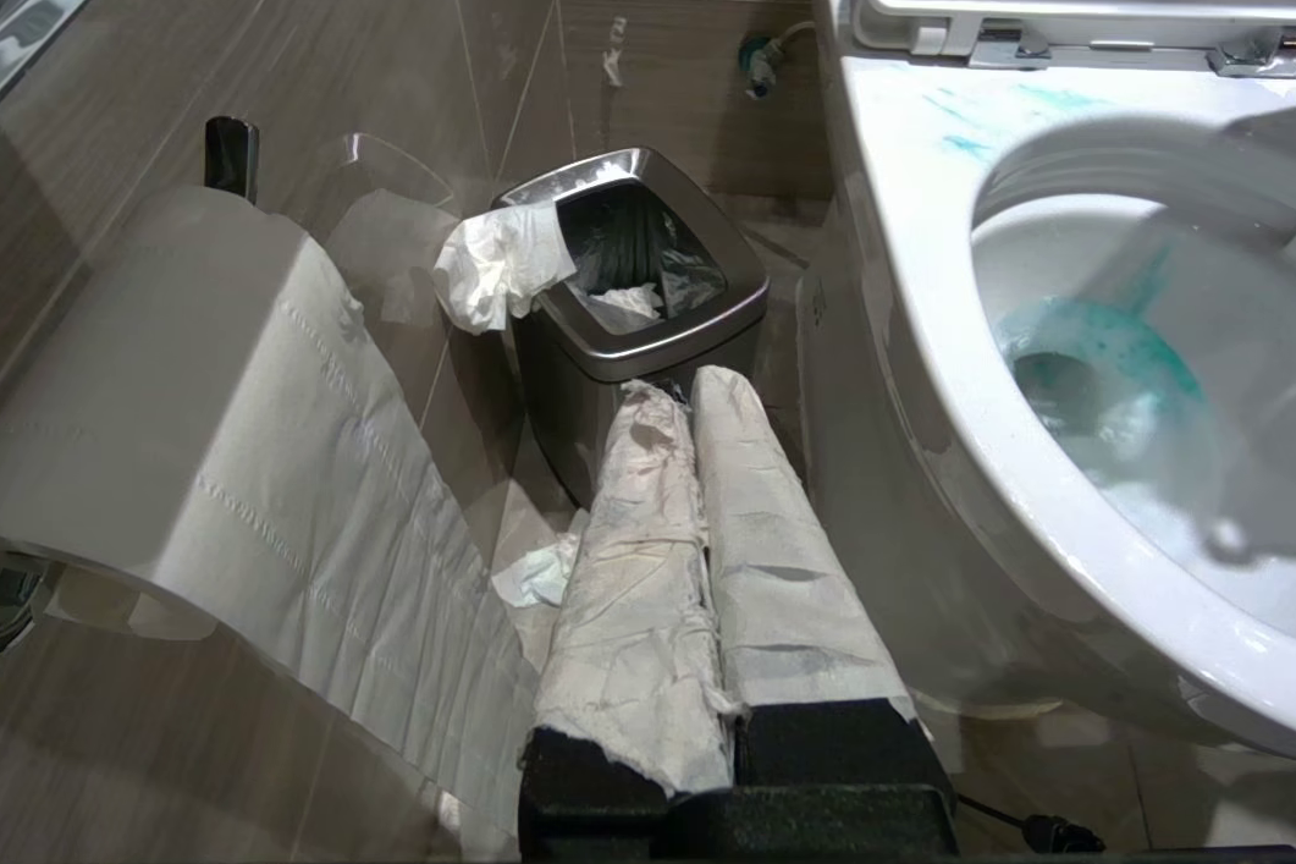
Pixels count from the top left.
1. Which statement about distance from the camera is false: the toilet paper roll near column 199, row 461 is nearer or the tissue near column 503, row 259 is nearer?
The tissue is nearer.
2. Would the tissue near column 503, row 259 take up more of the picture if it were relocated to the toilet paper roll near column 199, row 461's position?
Yes.
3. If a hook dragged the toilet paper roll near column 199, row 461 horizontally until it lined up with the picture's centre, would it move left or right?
Right.
